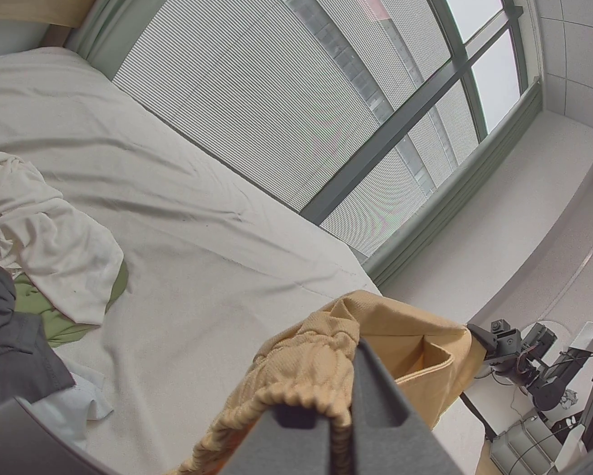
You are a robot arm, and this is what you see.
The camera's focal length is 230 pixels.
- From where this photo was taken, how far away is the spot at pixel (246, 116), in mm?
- 1093 millimetres
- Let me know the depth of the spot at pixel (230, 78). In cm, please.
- 95.4 centimetres
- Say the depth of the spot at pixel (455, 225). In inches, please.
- 73.0 inches
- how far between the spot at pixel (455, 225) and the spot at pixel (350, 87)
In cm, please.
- 156.8 centimetres
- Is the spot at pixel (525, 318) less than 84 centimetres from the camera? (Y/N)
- N
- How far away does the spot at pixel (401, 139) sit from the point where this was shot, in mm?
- 1323 millimetres
